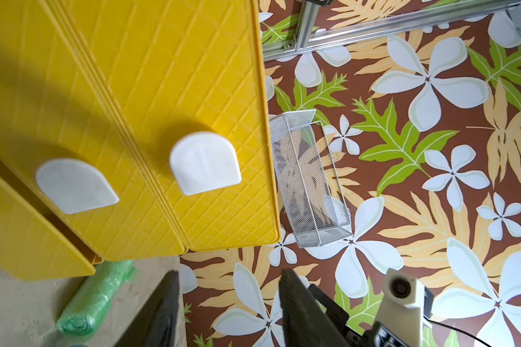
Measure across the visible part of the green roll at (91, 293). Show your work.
True span ≈ 3.6 cm
Edges: (81, 286), (110, 306)
Apparent span = √((110 − 81)² + (306 − 286)²) = 35 px
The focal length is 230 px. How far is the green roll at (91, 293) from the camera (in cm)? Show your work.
Depth = focal length × true span / apparent span = 230 × 3.6 / 35 = 23.7 cm
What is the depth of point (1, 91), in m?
0.096
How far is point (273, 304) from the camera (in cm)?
57.7
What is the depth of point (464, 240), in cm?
53.7
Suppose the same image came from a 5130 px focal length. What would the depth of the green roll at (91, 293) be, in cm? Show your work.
Depth = focal length × true span / apparent span = 5130 × 3.6 / 35 = 527.7 cm
